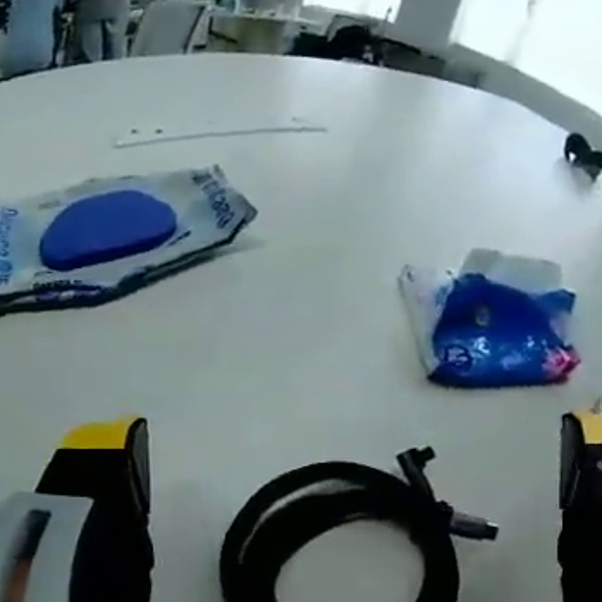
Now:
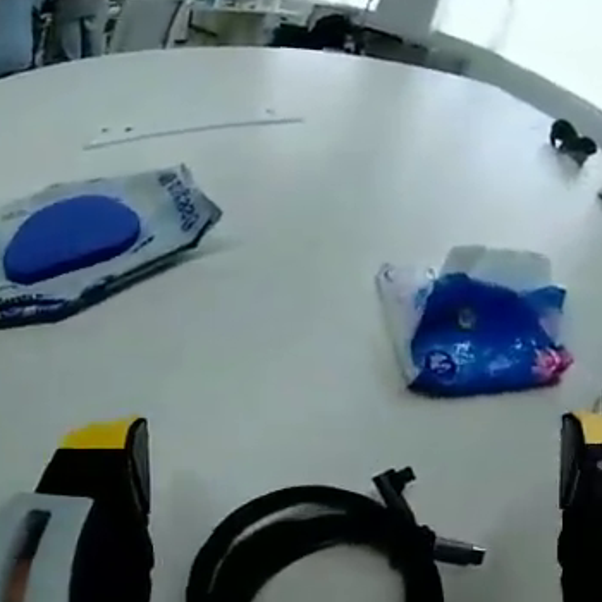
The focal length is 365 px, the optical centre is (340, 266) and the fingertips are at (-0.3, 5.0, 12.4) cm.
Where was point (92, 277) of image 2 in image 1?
[129, 267]
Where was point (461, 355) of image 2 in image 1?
[478, 349]
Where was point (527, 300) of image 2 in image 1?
[538, 302]
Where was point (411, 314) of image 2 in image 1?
[432, 310]
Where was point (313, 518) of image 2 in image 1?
[339, 493]
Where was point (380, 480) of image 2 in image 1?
[403, 458]
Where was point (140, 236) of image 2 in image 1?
[176, 231]
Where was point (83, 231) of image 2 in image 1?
[120, 223]
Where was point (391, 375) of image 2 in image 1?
[412, 366]
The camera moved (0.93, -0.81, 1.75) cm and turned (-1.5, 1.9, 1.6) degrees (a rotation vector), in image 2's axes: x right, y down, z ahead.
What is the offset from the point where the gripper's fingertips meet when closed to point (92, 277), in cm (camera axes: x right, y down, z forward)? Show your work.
In image 1: (129, 267)
Lens distortion: too large to triangulate
Depth by eye ≈ 19.1 cm
Right of the camera ≈ -15.7 cm
Down from the camera ≈ 0.7 cm
From the fingertips = (right, down, depth) − fingertips = (-15.7, 0.7, 19.1) − (-0.3, 5.0, 12.4) = (-15.4, -4.3, 6.7) cm
Between the fingers? no
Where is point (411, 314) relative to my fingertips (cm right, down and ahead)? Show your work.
In image 1: (432, 310)
Lens distortion: small
With the camera's turn undone = (432, 310) rotated by (1.5, -1.9, -1.6) degrees = (420, 298)
Disparity in y = 298 − 314 = -16 px
Pixels from centre = 298 − 266 = 32 px
Depth = (focal length × move down − pixels from centre × move ahead) / disparity = (365 × (-0.81) − 32 × 1.75) / (-16) = (-295.65 − 56) / (-16) = -351.65 / (-16) = 22.0 cm
Right of the camera = (x − centre x) × depth / focal length = (411 − 340) × 22.0 / 365 = 4.3 cm
Down from the camera = (y − centre y) × depth / focal length = (314 − 266) × 22.0 / 365 = 2.9 cm
From the fingertips = (right, down, depth) − fingertips = (4.3, 2.9, 22.0) − (-0.3, 5.0, 12.4) = (4.6, -2.1, 9.6) cm
Between the fingers? no
